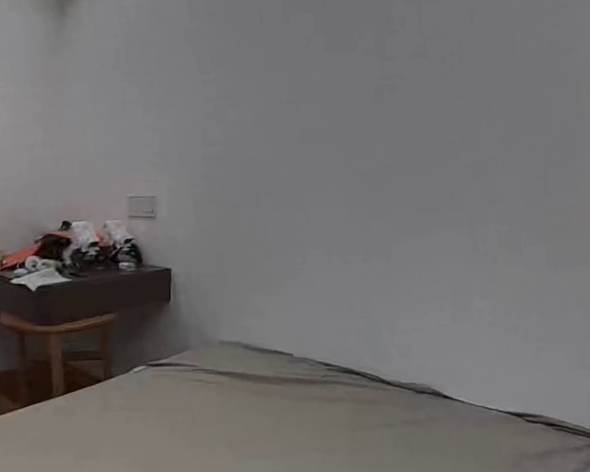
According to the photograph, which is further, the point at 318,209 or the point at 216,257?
the point at 216,257

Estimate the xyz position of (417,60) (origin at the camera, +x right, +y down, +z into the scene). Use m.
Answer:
(0.381, -0.538, 1.201)

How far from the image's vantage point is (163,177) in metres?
1.553

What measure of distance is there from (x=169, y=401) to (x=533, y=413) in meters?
1.058

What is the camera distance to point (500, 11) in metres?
1.096

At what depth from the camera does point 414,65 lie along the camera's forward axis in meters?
1.204

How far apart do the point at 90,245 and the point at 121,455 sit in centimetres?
107.5

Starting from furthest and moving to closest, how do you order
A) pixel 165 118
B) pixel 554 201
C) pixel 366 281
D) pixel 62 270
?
pixel 165 118
pixel 62 270
pixel 366 281
pixel 554 201

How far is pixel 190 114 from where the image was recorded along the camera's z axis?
1497mm

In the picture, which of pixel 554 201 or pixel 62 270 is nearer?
pixel 554 201

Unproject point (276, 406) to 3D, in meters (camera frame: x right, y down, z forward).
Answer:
(-0.040, 0.429, 1.002)

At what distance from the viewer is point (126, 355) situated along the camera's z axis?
1.664 meters

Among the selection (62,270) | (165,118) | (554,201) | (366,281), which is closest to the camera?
(554,201)

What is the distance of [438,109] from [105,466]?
1239 millimetres

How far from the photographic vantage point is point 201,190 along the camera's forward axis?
148.6cm

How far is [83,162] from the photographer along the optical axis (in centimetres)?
172.4

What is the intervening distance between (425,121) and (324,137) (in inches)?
12.43

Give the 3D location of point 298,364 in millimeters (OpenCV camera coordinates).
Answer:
(17, 419, 1336)

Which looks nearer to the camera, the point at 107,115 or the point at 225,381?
the point at 225,381

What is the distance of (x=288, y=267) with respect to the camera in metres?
1.369

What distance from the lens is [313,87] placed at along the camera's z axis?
132.5 cm

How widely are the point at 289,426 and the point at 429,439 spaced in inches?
13.64

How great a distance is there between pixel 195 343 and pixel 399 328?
0.766m
